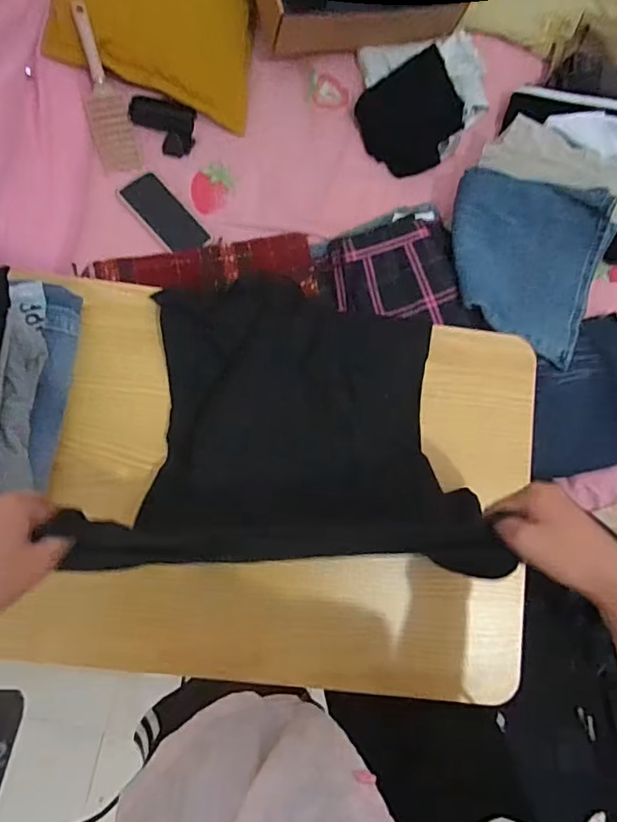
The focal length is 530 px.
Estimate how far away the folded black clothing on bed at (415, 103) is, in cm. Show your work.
Endpoints: (365, 149), (456, 91)
Physical span ≈ 19.1 cm
Apparent span = sqrt((456 - 365)^2 + (149 - 91)^2) = 108 px
Distance = focal length * physical span / apparent span = 530 * 19.1 / 108 = 93.7 cm
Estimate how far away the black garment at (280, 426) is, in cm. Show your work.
Endpoints: (41, 533), (502, 542)
Physical span ≈ 45.8 cm
Apparent span = sqrt((502 - 41)^2 + (542 - 533)^2) = 461 px
Distance = focal length * physical span / apparent span = 530 * 45.8 / 461 = 52.7 cm
